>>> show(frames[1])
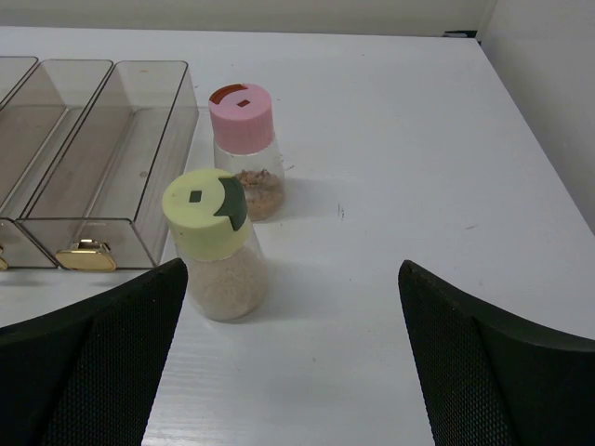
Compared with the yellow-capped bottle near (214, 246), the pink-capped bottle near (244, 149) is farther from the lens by 67 millimetres.
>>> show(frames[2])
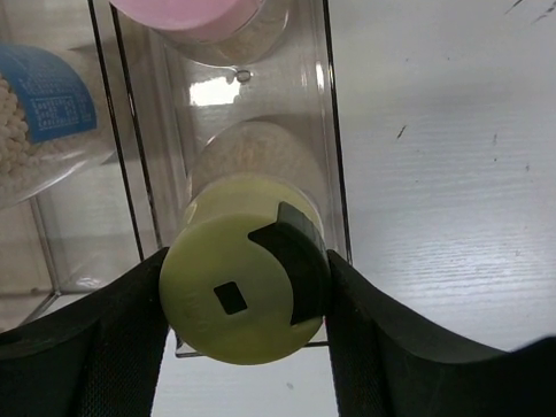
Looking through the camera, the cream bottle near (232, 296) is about 116 millimetres away.
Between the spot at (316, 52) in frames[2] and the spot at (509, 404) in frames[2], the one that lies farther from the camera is the spot at (316, 52) in frames[2].
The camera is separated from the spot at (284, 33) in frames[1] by 563 millimetres.
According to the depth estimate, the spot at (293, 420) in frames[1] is 234 millimetres from the camera.
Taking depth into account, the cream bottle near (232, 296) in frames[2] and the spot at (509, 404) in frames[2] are 82 millimetres apart.
